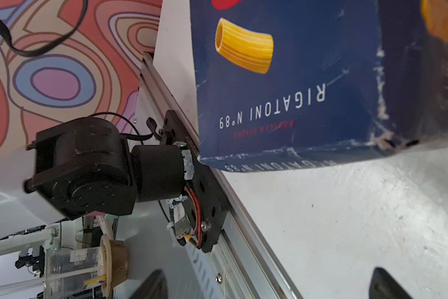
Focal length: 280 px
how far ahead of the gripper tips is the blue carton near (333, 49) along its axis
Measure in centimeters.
Roughly 3.7 cm ahead of the tips.

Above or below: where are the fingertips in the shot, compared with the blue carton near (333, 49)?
In the shot, the fingertips are below the blue carton near (333, 49).

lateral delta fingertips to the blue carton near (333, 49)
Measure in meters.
Probably 0.026 m right.

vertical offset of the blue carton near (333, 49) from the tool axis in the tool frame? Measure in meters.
The gripper should go 0.065 m up.

